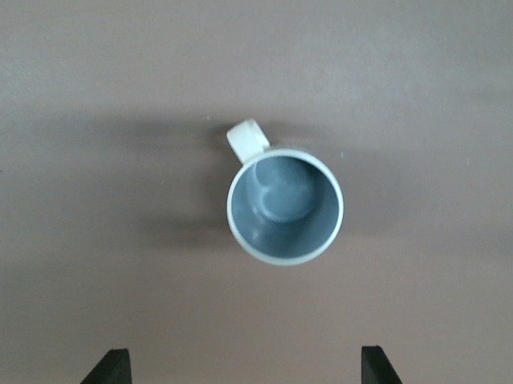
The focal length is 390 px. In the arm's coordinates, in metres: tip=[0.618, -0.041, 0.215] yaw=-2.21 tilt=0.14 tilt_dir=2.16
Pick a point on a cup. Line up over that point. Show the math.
Cup: pixel (285, 198)
Where the gripper would land: (265, 246)
Offset right in the picture: about 0.015 m
Offset up in the picture: about 0.020 m
Picture right, in the arm's axes = (cos(yaw), sin(yaw)) = (cos(-2.21), sin(-2.21)) = (-0.597, -0.803)
Picture up, in the arm's axes = (-sin(yaw), cos(yaw)) = (0.803, -0.597)
Move = offset right * picture right + offset up * picture up = 0.015 * (-0.597, -0.803) + 0.020 * (0.803, -0.597) = (0.007, -0.024) m
New position = tip + move = (0.618, -0.041) + (0.007, -0.024) = (0.625, -0.065) m
Length of the move = sqrt(0.007^2 + (-0.024)^2) = 0.025 m
Lined up already (within 0.02 m)? 0.025 >= 0.02, so no
